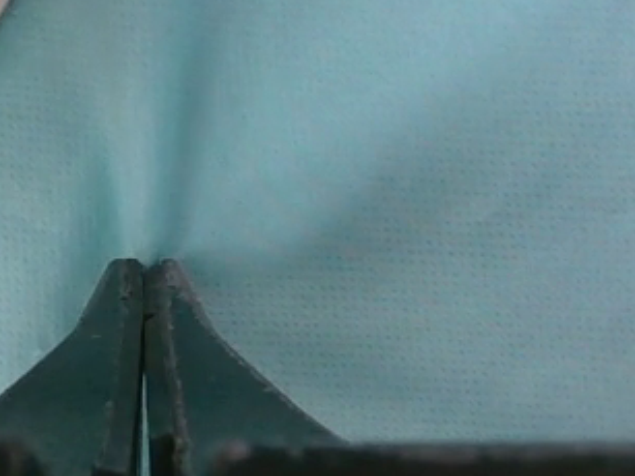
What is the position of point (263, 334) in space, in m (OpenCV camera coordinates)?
(-0.010, 0.016, 0.154)

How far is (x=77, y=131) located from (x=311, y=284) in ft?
0.155

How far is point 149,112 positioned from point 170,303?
0.041 metres

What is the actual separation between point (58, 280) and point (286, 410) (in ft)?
0.240

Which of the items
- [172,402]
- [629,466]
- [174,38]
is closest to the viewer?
[629,466]

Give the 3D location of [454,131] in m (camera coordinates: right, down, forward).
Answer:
(0.022, -0.018, 0.154)

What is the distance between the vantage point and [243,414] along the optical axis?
0.277 feet

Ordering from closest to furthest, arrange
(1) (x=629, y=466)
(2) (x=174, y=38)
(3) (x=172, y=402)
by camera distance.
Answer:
1. (1) (x=629, y=466)
2. (3) (x=172, y=402)
3. (2) (x=174, y=38)

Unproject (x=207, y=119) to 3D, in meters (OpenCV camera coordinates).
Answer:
(-0.018, -0.020, 0.148)

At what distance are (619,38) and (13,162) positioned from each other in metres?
0.102

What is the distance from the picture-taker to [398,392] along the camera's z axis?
0.518 feet

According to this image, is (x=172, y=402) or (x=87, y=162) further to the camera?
(x=87, y=162)

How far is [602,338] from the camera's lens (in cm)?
16.0

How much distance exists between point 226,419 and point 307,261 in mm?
72

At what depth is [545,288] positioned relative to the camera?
0.158 meters

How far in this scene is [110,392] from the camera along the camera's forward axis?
0.089 m

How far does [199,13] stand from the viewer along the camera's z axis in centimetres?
14.6

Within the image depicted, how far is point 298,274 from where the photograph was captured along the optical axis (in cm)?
15.4

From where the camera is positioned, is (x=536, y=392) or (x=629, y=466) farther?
(x=536, y=392)

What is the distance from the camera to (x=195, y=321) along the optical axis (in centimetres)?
11.3

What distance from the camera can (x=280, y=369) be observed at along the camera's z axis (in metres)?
0.155

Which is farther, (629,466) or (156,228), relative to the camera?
(156,228)

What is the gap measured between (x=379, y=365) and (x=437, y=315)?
1.3cm
